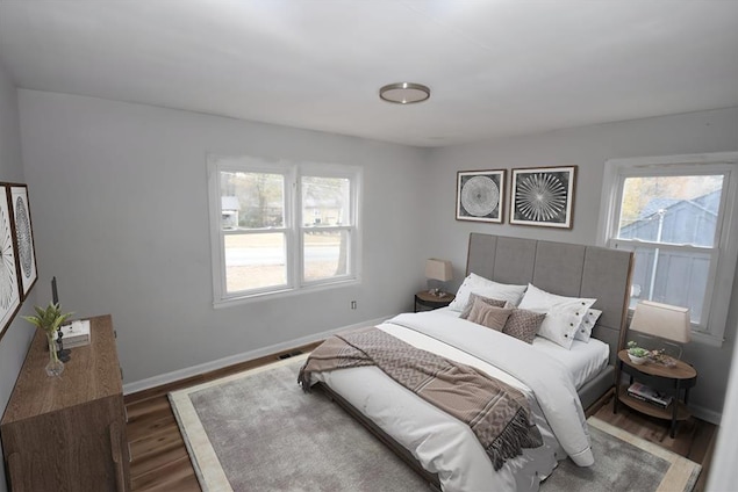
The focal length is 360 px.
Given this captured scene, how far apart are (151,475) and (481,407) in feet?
6.82

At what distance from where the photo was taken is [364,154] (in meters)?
4.33

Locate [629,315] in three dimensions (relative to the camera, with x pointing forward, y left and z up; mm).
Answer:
(3212, -2335, -620)

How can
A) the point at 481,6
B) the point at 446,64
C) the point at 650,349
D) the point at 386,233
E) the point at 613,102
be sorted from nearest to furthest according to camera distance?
the point at 481,6 < the point at 446,64 < the point at 613,102 < the point at 650,349 < the point at 386,233

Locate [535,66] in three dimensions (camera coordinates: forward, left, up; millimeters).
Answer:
(1956, -908, 982)

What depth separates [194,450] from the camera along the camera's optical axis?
7.93 feet

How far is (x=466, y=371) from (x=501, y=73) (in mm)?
1892

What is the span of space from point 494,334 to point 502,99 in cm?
187

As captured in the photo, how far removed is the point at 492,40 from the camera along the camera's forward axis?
64.9 inches

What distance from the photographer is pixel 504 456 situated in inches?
77.3

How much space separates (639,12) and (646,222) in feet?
7.73

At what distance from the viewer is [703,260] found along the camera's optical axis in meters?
2.85

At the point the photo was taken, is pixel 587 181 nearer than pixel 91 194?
No

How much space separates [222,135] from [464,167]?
2.82 m

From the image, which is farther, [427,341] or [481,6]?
[427,341]

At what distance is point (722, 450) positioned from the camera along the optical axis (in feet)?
1.38

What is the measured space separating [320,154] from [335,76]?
72.9 inches

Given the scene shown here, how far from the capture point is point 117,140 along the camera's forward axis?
2.83m

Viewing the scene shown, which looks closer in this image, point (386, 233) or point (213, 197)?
point (213, 197)

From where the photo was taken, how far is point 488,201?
4.26 metres

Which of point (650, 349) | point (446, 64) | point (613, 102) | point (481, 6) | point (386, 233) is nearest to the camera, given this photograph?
point (481, 6)

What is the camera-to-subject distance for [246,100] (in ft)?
8.89

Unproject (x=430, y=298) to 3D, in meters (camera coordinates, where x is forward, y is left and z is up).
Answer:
(4.64, -0.80, -0.68)
